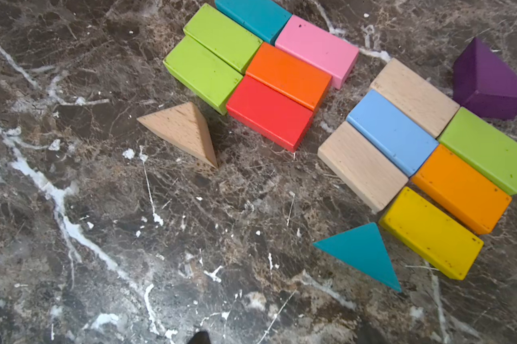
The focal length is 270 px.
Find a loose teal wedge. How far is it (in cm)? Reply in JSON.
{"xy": [362, 250], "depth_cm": 16.2}
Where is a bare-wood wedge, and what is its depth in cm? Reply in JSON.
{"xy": [183, 131], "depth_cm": 18.3}
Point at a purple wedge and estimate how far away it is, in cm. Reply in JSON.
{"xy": [493, 80], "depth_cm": 18.0}
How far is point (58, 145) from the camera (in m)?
0.218
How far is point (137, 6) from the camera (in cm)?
23.9
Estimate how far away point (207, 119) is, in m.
0.216
